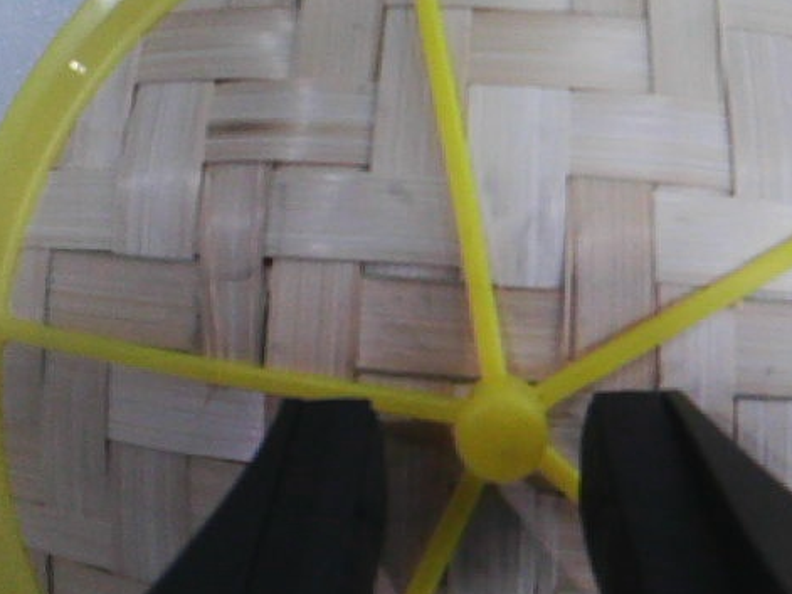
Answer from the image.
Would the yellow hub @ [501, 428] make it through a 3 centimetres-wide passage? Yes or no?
Yes.

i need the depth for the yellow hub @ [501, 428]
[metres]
The yellow hub @ [501, 428] sits about 0.125 metres away.

